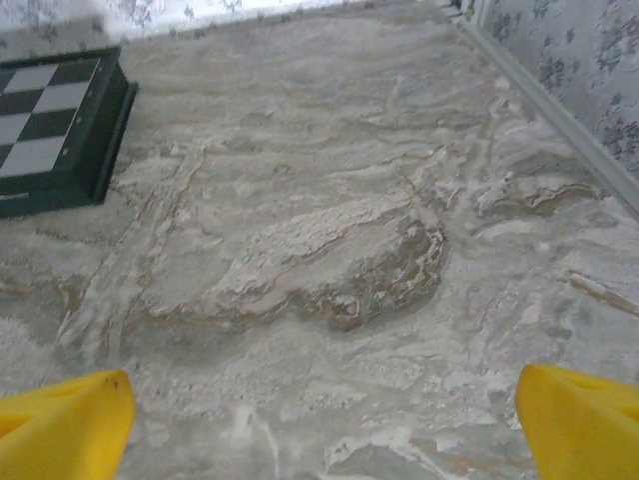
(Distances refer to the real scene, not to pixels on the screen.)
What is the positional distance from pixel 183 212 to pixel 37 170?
10.8 cm

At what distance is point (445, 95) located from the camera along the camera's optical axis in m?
0.369

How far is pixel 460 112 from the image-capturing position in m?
0.352

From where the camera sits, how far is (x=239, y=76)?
0.417m

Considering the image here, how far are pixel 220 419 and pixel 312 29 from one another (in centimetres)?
44.0

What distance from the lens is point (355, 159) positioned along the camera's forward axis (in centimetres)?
32.4

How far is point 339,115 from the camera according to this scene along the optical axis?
0.362 m

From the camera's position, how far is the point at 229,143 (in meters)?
0.349

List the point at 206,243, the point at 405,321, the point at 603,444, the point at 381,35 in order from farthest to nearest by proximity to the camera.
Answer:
the point at 381,35
the point at 206,243
the point at 405,321
the point at 603,444

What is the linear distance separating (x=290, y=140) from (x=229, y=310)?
0.167 m

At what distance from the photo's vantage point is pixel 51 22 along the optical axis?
0.470m

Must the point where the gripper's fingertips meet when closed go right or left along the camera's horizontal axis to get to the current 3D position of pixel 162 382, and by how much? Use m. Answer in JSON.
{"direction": "left", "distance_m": 0.093}

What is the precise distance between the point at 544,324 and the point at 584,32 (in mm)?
322

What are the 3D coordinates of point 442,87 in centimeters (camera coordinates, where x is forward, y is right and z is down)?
(37.7, 11.9, -14.9)

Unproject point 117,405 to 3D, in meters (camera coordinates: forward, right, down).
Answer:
(0.088, -0.047, 0.038)

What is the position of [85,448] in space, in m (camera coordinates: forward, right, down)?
(0.077, -0.047, 0.042)

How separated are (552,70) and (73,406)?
51.7 cm

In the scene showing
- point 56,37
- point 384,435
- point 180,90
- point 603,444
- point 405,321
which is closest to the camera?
point 603,444

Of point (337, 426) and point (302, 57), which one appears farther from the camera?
point (302, 57)

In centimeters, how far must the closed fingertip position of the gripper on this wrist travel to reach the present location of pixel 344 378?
13.2

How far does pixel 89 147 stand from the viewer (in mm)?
313

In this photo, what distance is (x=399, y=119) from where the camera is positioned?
1.154 ft

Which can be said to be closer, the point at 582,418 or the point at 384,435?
the point at 582,418

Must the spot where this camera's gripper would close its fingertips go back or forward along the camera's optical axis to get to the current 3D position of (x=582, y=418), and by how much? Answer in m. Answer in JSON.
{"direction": "back", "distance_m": 0.021}

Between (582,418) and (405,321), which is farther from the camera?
(405,321)

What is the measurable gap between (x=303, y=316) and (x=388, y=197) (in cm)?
11.5

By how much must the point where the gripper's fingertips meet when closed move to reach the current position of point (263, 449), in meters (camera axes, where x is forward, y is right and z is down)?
(0.106, -0.031, 0.072)
